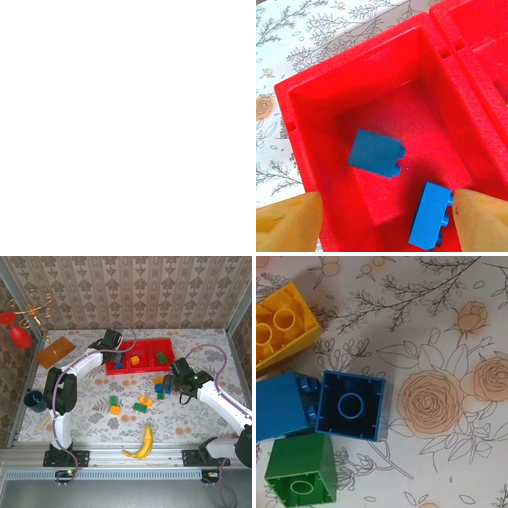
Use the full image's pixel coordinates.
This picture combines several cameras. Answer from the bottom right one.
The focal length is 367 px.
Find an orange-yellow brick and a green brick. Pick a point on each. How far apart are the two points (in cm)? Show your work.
Orange-yellow brick: pixel (263, 331), depth ≈ 21.5 cm
Green brick: pixel (302, 470), depth ≈ 19.6 cm
Offset in the image plane ≈ 8.3 cm
Depth offset = 21.5 − 19.6 = 1.9 cm
Distance = √(offset in the image plane² + depth offset²) = √(8.3² + 1.9²) = 8.5 cm
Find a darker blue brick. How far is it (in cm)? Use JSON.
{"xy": [352, 404], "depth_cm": 18.9}
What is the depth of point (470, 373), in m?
0.22
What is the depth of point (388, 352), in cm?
22.4
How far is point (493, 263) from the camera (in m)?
0.22
